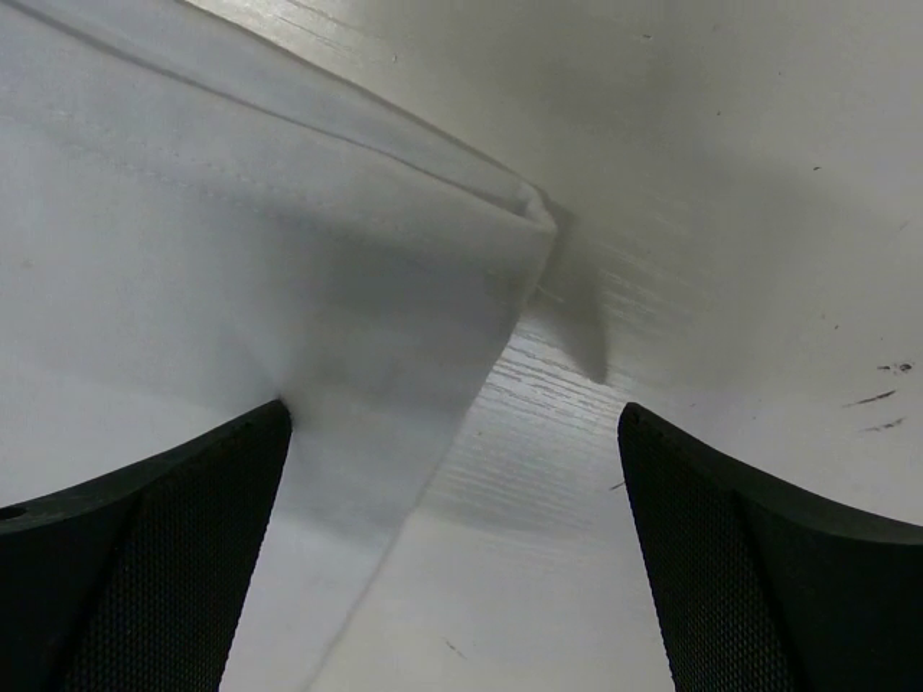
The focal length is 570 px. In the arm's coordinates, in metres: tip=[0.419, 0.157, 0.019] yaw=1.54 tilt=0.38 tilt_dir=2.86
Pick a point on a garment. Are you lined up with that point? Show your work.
Garment: at (218, 260)
Spot straight below the gripper: (451, 402)
Gap right in the image ~ -0.051 m
Gap up in the image ~ 0.043 m
Image right, in the arm's axes = (cos(yaw), sin(yaw)) = (cos(1.54), sin(1.54)) = (0.031, 1.000)
Image up, in the arm's axes = (-sin(yaw), cos(yaw)) = (-1.000, 0.031)
Move = gap right * image right + gap up * image up = -0.051 * (0.031, 1.000) + 0.043 * (-1.000, 0.031) = (-0.045, -0.050) m
Target = tip + move = (0.419, 0.157) + (-0.045, -0.050) = (0.374, 0.107) m
Distance to move = sqrt((-0.045)**2 + (-0.050)**2) = 0.067 m
Lined up (within 0.02 m)? 0.067 >= 0.02, so no
